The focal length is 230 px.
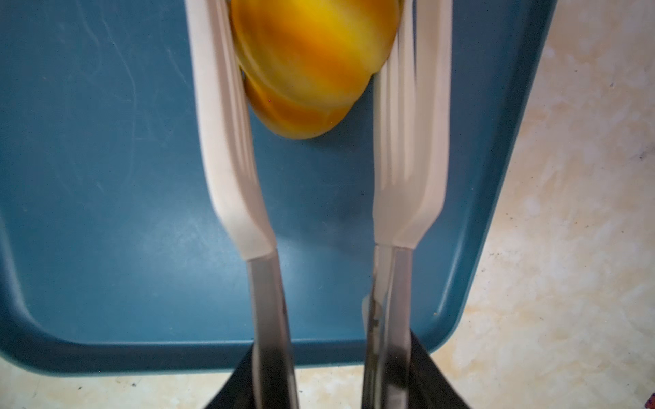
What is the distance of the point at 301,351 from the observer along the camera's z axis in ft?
0.504

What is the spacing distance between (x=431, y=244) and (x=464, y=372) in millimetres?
128

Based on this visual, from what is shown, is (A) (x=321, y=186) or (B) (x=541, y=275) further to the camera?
(B) (x=541, y=275)

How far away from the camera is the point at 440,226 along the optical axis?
14.8cm

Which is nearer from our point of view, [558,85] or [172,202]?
[172,202]

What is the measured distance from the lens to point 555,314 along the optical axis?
0.640 feet

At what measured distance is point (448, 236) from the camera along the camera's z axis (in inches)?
5.92

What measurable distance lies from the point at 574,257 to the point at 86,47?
325 mm

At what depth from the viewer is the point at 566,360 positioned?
214 millimetres

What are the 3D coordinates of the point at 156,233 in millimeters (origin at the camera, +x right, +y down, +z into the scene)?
(-92, 17, 121)

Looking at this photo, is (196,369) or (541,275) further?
(541,275)

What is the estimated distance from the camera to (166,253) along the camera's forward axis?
0.125m

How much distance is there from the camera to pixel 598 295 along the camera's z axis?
198 mm

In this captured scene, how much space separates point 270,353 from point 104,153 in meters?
0.118

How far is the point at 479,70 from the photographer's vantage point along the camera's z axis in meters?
0.126

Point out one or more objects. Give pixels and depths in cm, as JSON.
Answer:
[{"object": "golden bun", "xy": [311, 52], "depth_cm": 6.9}]

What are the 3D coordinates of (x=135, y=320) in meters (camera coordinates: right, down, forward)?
(-0.114, 0.066, 0.133)

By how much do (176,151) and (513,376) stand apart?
310 millimetres
